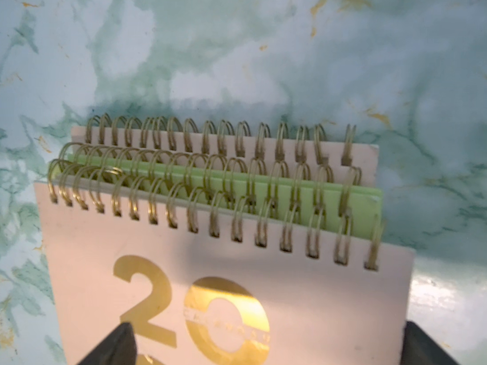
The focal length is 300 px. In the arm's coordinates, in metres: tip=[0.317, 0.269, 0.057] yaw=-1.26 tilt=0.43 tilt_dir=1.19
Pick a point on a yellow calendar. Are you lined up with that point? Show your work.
Yellow calendar: at (276, 192)
Where the gripper would land: (267, 323)
Offset right in the image ≈ -0.001 m
Offset up in the image ≈ 0.040 m
Image right, in the arm's axes = (cos(yaw), sin(yaw)) = (cos(-1.26), sin(-1.26)) = (0.306, -0.952)
Image up, in the arm's axes = (-sin(yaw), cos(yaw)) = (0.952, 0.306)
Move = offset right × image right + offset up × image up = -0.001 × (0.306, -0.952) + 0.040 × (0.952, 0.306) = (0.038, 0.013) m
Goal = tip + move = (0.317, 0.269) + (0.038, 0.013) = (0.355, 0.282) m
Length of the move = √(0.038² + 0.013²) = 0.040 m
Lined up (within 0.02 m)? 0.040 ≥ 0.02, so no
